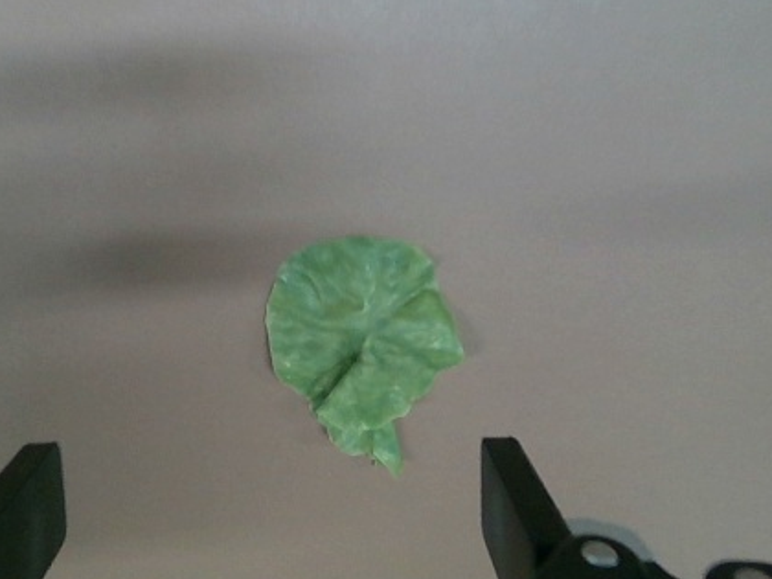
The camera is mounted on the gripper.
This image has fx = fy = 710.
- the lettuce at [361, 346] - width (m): 0.10
